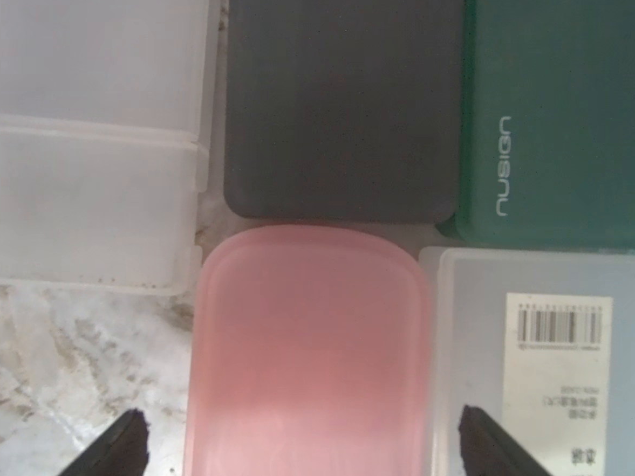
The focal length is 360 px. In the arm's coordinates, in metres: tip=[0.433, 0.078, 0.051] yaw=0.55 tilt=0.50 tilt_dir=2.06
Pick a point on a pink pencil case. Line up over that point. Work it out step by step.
Pink pencil case: pixel (309, 350)
Where the gripper would land: (304, 401)
Offset right in the picture ≈ 0.001 m
Offset up in the picture ≈ 0.016 m
Picture right, in the arm's axes = (cos(yaw), sin(yaw)) = (cos(0.55), sin(0.55)) = (0.853, 0.523)
Picture up, in the arm's axes = (-sin(yaw), cos(yaw)) = (-0.523, 0.853)
Move = offset right × picture right + offset up × picture up = 0.001 × (0.853, 0.523) + 0.016 × (-0.523, 0.853) = (-0.008, 0.014) m
Goal = tip + move = (0.433, 0.078) + (-0.008, 0.014) = (0.425, 0.092) m
Length of the move = √((-0.008)² + 0.014²) = 0.016 m
Lined up before moving (within 0.02 m)? 0.016 < 0.02, so yes
